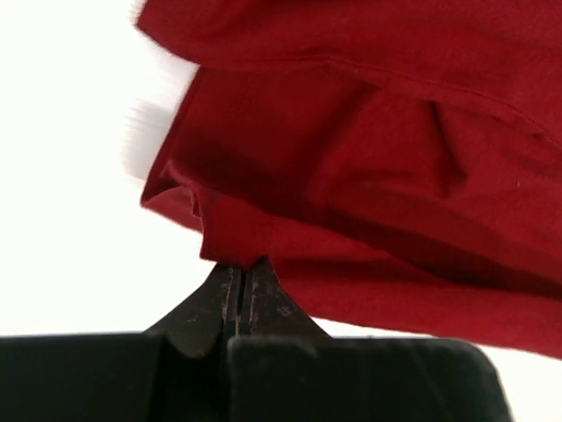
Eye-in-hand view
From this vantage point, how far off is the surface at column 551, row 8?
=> It's about 193 mm away.
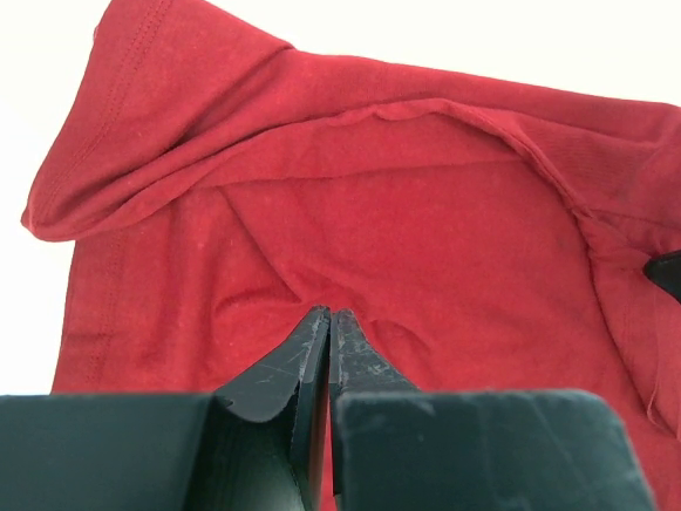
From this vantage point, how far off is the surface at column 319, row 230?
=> It's about 280 mm away.
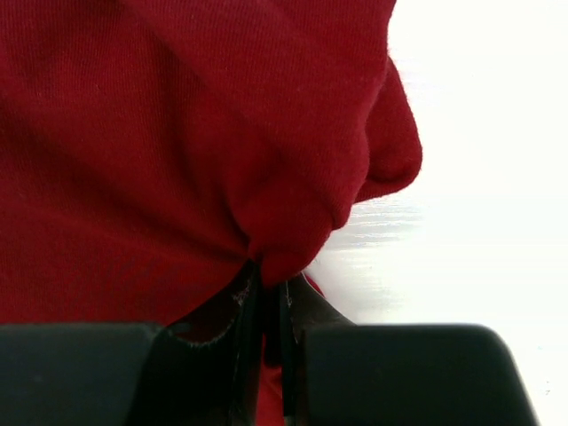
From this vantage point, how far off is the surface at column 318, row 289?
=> It's about 163 mm away.
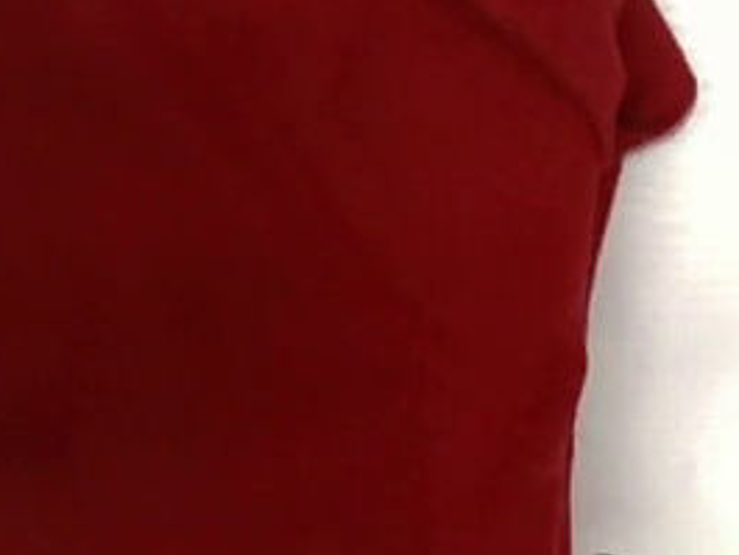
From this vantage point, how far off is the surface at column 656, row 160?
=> It's about 267 mm away.
